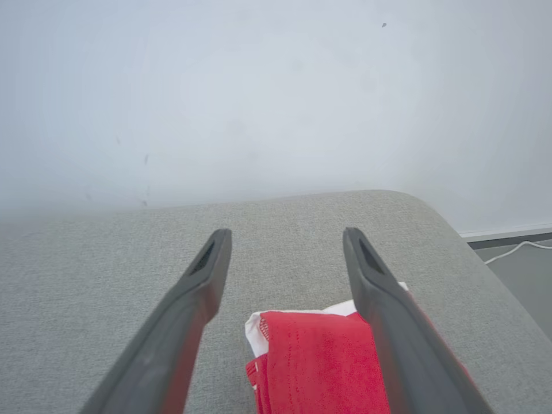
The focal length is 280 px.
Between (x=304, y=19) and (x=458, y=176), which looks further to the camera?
(x=458, y=176)

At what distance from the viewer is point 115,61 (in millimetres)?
381

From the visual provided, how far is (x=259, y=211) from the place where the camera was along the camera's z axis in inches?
14.58

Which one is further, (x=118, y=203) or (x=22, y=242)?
(x=118, y=203)

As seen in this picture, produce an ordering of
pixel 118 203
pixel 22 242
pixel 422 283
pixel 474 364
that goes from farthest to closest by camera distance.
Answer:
pixel 118 203 > pixel 22 242 > pixel 422 283 > pixel 474 364

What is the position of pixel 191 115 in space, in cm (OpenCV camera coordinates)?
(-12.9, -14.0, 44.0)

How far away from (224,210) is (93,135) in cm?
25.0

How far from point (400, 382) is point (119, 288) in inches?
10.81

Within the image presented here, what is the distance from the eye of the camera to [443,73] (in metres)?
0.438

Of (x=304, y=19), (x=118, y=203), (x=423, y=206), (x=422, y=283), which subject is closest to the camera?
(x=422, y=283)

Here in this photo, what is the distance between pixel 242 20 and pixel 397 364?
42.1 cm

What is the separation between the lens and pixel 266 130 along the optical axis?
468 millimetres

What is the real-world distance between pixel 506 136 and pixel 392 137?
0.257 metres

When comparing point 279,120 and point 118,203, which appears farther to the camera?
point 118,203

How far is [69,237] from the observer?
0.328m

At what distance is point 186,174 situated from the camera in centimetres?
50.3

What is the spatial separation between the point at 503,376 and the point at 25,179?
0.681 meters

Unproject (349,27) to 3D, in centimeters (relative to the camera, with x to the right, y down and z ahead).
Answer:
(10.3, -25.3, 38.4)

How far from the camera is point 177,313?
0.071 meters

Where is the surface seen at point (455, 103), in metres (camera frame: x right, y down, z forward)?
(0.318, -0.184, 0.474)

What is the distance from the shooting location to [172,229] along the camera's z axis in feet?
1.119

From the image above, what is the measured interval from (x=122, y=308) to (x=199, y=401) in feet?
0.354

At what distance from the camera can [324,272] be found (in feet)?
0.952
